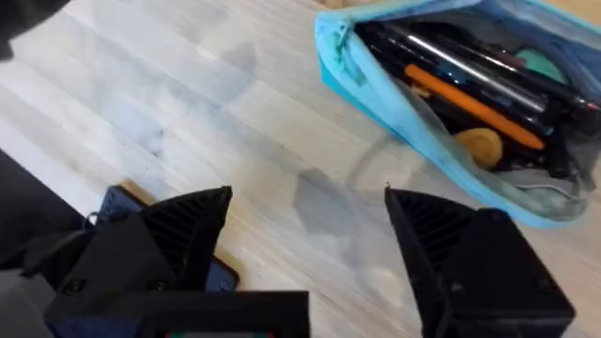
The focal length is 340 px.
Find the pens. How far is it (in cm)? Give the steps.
Location: (474, 108)
Endpoints: (405, 67), (543, 147)
Apparent size = √((543 - 405)² + (147 - 67)²) = 160 px
Physical size ≈ 11.4 cm
Distance = focal length × physical size / apparent size = 340 × 11.4 / 160 = 24.2 cm
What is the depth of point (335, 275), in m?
0.346
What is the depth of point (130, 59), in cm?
40.9
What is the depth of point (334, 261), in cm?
34.5
